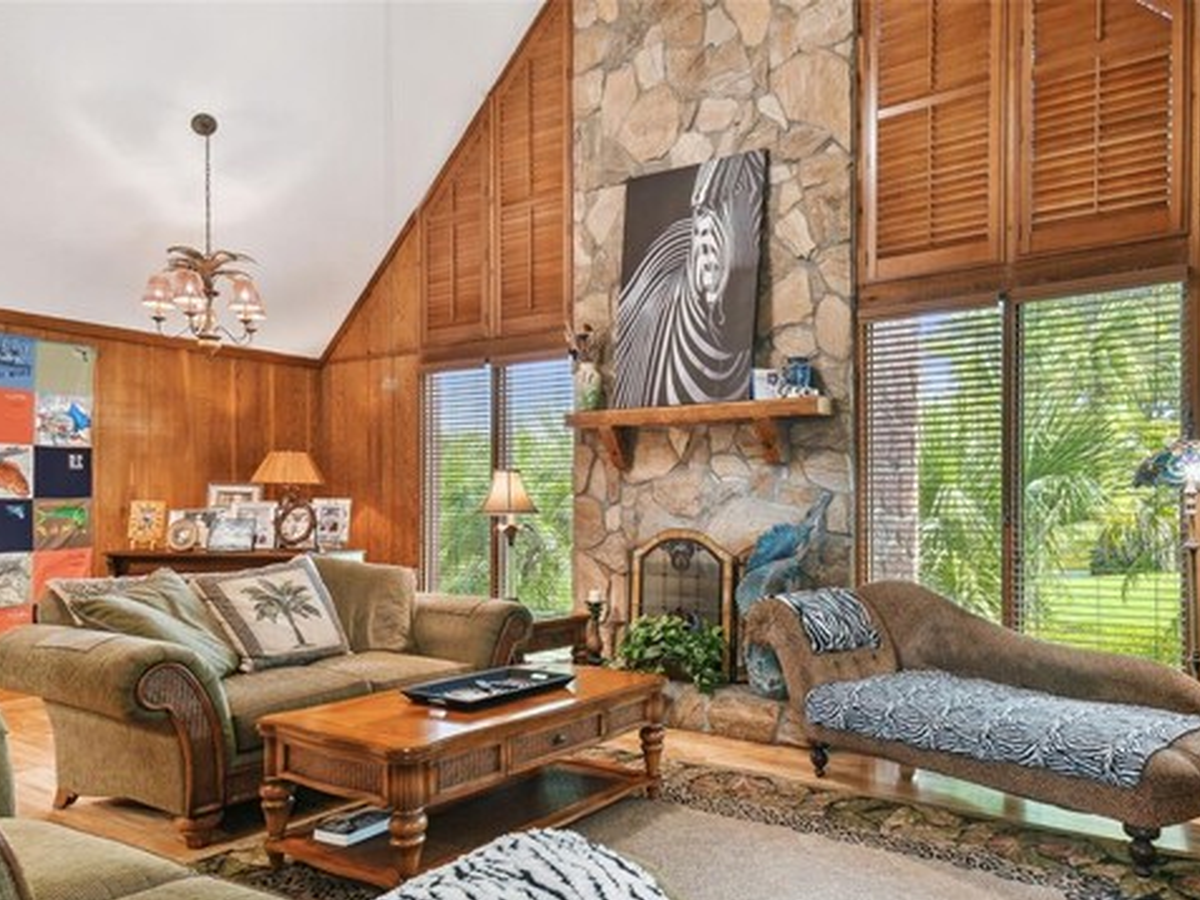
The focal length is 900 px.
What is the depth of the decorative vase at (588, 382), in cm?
558.6
